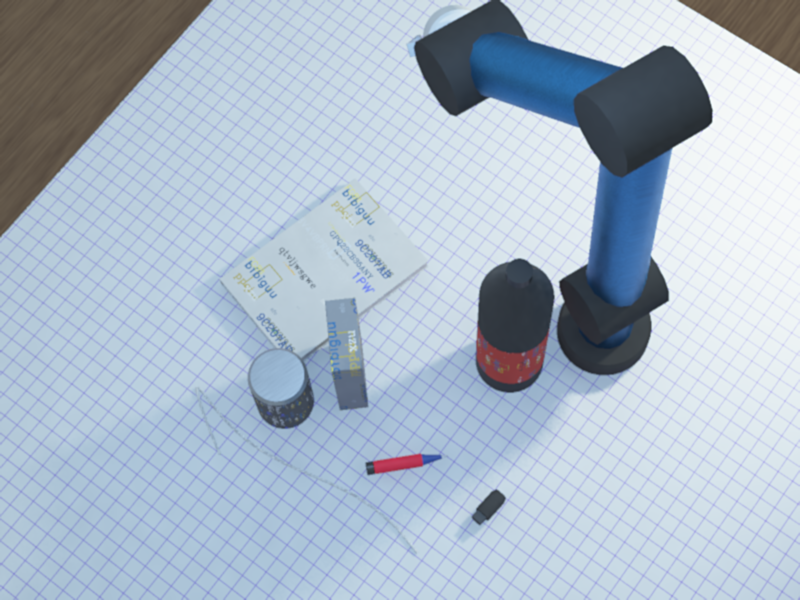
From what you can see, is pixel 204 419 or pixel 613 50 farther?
pixel 613 50

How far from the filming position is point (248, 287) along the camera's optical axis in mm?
2077

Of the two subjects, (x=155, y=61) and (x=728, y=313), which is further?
(x=155, y=61)

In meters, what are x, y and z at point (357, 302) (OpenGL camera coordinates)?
(-0.055, -0.003, -2.065)

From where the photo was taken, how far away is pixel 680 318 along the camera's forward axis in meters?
2.065

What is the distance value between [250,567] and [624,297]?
569mm

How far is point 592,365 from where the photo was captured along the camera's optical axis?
201.2 centimetres

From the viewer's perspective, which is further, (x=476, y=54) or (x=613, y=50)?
(x=613, y=50)

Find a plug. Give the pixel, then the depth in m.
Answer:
[489,506], 1.963 m

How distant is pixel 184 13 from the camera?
3.189 m

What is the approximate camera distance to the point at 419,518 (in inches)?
77.98

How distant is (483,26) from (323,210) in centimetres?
49.6

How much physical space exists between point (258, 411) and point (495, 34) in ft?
2.004

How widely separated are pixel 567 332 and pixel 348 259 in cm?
30.3

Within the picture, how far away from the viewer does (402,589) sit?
1950 millimetres

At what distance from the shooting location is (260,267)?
2086 mm

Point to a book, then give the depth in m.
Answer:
[323,269], 2.083 m

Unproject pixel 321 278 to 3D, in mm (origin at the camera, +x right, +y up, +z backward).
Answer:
(-103, 28, -2079)

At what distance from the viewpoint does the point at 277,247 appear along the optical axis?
209.6 centimetres
